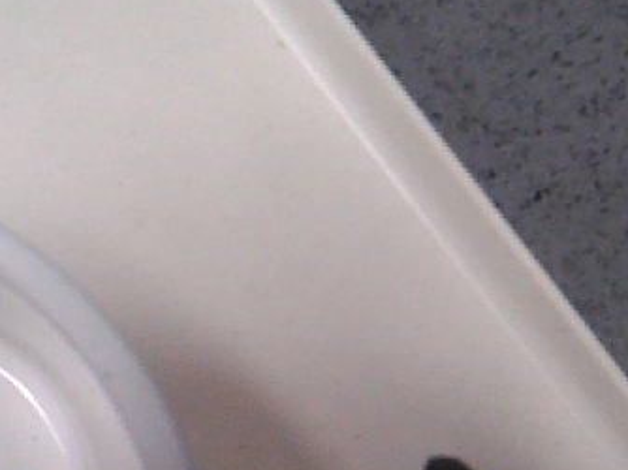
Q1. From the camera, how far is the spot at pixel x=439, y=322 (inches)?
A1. The camera is separated from the spot at pixel x=439, y=322 by 7.9 inches.

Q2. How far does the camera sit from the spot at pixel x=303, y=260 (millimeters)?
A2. Along the camera's viewing axis, the spot at pixel x=303, y=260 is 197 millimeters out.

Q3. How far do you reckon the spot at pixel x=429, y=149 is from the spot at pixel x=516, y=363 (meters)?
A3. The distance separating the spot at pixel x=429, y=149 and the spot at pixel x=516, y=363 is roughly 0.050 meters.

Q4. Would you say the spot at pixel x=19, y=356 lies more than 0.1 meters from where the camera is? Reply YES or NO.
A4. YES

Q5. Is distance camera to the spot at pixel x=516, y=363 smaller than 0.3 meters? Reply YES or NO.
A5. YES

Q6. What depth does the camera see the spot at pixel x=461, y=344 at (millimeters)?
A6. The spot at pixel x=461, y=344 has a depth from the camera of 201 millimeters.

